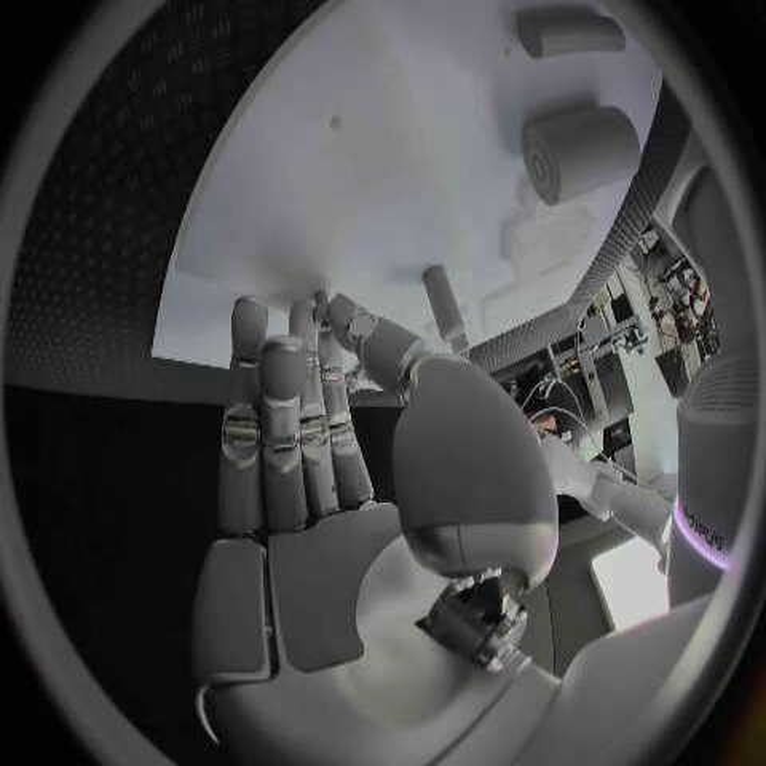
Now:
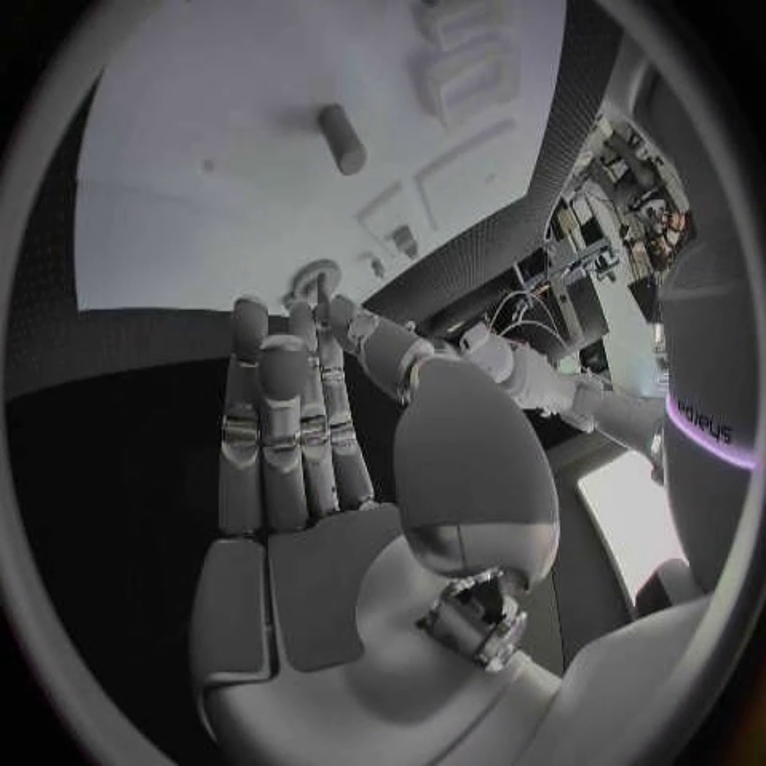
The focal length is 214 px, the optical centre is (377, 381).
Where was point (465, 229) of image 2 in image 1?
[509, 329]
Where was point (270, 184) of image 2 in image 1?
[366, 303]
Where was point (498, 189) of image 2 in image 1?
[544, 302]
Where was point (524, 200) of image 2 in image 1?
[564, 305]
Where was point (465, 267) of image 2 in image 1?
[502, 352]
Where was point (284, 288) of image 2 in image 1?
[350, 369]
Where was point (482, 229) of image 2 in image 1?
[524, 327]
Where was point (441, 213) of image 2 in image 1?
[493, 322]
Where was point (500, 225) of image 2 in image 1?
[540, 323]
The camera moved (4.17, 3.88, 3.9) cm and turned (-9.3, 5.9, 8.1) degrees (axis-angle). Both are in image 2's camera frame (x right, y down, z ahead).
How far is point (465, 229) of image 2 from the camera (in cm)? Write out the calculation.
Match in image 1: (509, 329)
Lens distortion: too large to triangulate
Estimated depth ~ 29.3 cm
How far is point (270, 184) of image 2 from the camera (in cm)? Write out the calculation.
Match in image 1: (366, 303)
Lens distortion: too large to triangulate
Estimated depth ~ 11.5 cm
